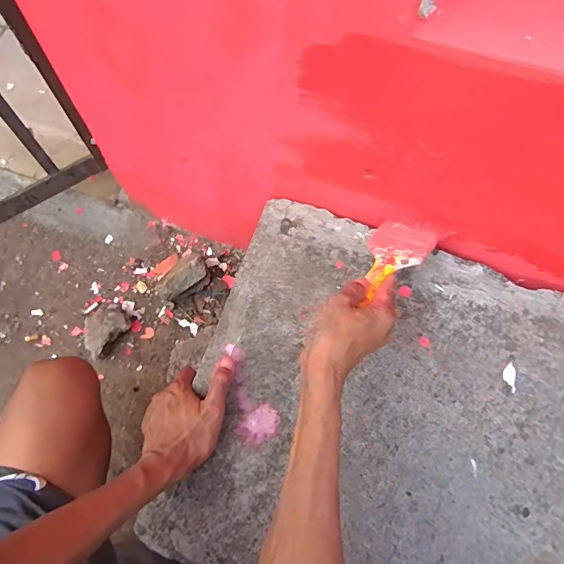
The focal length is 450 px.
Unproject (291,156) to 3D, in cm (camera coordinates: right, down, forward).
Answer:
(0.9, -13.4, 48.4)

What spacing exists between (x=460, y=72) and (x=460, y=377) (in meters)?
0.301

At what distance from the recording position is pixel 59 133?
0.818 metres

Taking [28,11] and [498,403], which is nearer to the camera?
[28,11]

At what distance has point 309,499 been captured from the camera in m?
0.334

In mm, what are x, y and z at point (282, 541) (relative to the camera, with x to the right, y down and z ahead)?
(0, 194, 329)

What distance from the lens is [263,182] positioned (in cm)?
54.3

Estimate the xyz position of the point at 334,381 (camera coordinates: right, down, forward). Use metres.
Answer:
(0.042, 0.082, 0.368)

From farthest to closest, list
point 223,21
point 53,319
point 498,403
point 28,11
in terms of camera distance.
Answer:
point 53,319 → point 498,403 → point 28,11 → point 223,21

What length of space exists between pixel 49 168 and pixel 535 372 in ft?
2.348

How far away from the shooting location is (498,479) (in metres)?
0.452

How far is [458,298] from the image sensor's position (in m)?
0.516

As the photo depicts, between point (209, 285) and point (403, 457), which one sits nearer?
point (403, 457)

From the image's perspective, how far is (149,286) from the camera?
0.779 m

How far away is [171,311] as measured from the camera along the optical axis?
0.766 metres

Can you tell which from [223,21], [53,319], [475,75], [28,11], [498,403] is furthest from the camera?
[53,319]

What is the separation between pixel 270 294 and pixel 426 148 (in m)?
0.221

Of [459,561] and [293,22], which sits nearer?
[293,22]

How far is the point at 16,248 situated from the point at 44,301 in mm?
120

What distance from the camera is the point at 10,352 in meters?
0.744

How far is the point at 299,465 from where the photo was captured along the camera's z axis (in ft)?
1.151

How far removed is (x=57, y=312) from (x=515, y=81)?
2.418 ft

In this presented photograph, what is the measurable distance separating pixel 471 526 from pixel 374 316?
234mm
